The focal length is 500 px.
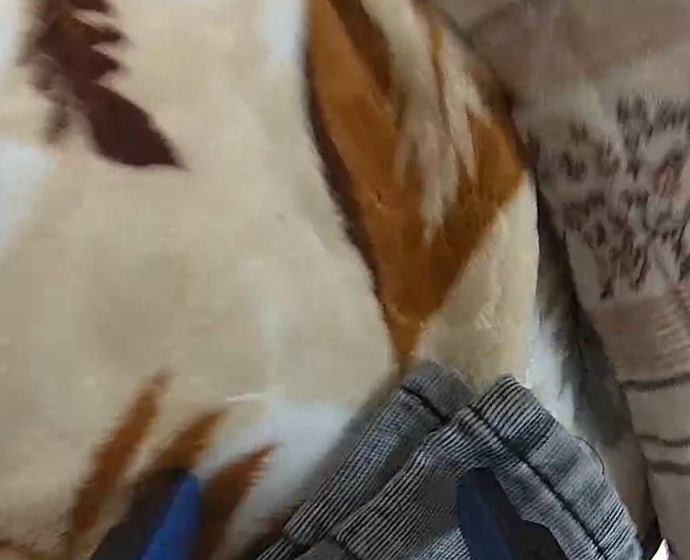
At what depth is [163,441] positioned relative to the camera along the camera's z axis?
0.347 feet

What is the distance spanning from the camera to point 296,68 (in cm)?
13.6

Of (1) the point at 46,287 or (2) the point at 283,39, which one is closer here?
(1) the point at 46,287

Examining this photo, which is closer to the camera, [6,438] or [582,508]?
[6,438]

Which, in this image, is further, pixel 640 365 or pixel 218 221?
pixel 640 365

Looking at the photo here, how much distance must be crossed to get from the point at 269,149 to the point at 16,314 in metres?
0.076

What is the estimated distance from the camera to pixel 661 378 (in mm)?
148

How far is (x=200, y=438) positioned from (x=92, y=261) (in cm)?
5.0

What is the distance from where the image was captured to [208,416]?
0.364ft

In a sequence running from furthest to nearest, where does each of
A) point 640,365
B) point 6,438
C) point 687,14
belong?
point 640,365 → point 687,14 → point 6,438

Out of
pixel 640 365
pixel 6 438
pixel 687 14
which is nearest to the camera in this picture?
pixel 6 438

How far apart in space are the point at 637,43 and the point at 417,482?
0.144 meters

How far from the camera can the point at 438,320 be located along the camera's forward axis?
0.140m

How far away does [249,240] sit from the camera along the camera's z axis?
4.81 inches

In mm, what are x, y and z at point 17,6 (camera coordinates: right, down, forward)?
(-92, -84, 104)

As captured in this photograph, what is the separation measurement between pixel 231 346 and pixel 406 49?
0.103m

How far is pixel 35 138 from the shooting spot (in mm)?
104

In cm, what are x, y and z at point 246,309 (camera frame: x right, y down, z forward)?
(-2.4, 0.7, 11.9)

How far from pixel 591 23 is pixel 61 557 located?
0.669 feet

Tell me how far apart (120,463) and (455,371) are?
9.3 centimetres

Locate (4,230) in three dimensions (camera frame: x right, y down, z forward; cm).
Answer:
(-8.1, -1.5, 9.8)

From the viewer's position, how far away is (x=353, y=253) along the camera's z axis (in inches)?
5.28

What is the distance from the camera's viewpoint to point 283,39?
0.447 feet
